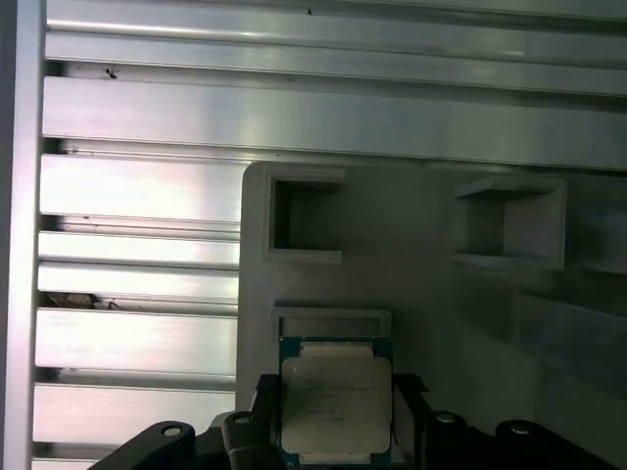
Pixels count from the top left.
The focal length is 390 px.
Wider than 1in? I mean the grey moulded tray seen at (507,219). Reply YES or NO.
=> YES
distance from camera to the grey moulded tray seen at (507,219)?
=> Somewhere near 19.4cm.
